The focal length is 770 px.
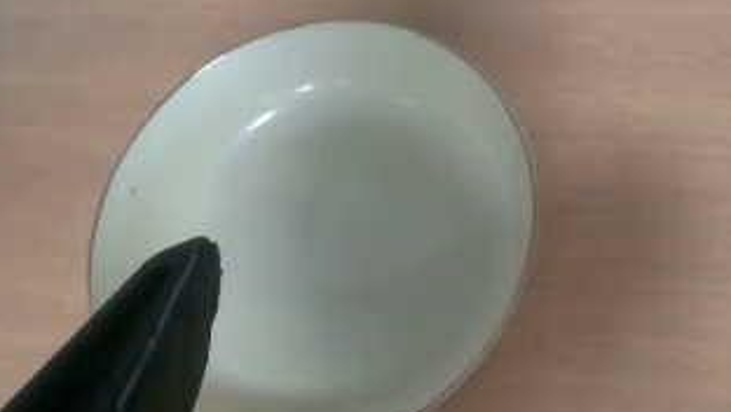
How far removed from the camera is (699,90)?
25.3 centimetres

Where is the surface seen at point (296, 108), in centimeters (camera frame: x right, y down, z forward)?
(-2.4, -3.6, 29.5)

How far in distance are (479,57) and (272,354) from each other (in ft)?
0.428

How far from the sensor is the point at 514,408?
0.231 meters

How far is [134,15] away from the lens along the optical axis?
13.81 inches

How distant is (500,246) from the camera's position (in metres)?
0.252

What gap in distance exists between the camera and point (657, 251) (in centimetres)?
23.5

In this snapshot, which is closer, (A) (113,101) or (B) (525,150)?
(B) (525,150)

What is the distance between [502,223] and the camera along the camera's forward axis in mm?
255

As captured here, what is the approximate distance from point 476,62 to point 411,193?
0.056 m

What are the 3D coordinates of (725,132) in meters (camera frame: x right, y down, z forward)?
(0.119, -0.025, 0.244)

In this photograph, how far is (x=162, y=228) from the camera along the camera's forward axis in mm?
281

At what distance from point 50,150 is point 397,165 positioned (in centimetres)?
15.0

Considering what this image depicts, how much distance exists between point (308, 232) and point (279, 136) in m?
0.041

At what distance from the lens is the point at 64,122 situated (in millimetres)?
338

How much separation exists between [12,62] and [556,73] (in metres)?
0.238

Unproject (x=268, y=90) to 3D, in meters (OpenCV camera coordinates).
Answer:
(-0.034, -0.042, 0.292)

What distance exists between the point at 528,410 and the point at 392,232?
78mm

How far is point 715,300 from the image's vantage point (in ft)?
0.731

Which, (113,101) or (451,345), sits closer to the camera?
(451,345)
